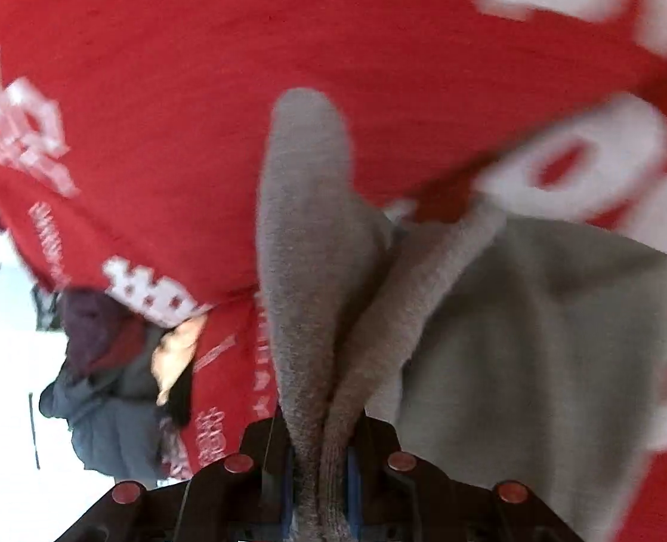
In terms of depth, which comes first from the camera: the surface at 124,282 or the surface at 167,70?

surface at 167,70

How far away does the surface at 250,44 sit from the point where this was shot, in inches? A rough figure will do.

6

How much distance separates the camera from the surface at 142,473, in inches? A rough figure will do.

32

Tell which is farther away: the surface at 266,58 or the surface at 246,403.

surface at 246,403

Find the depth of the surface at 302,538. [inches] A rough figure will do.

3

